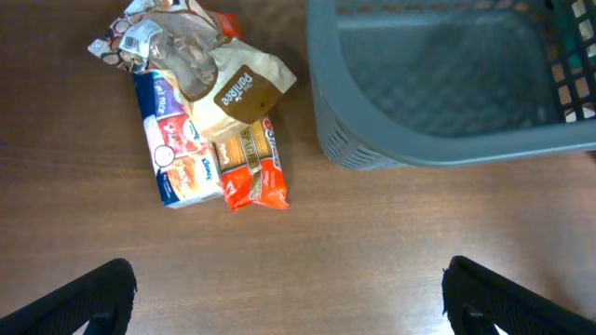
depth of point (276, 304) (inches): 15.7
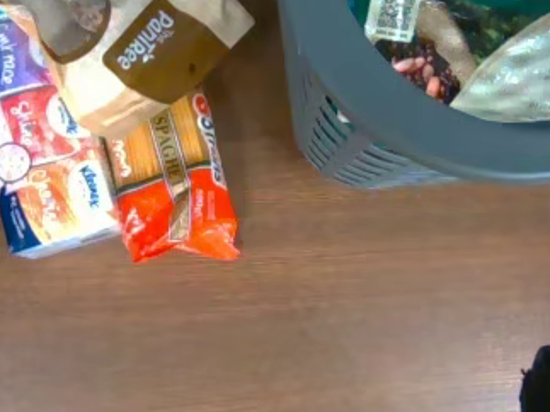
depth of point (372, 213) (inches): 17.4
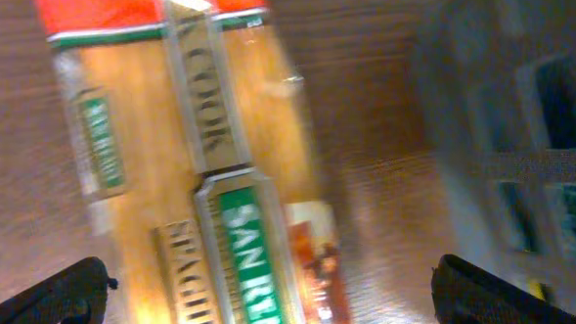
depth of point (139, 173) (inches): 4.0
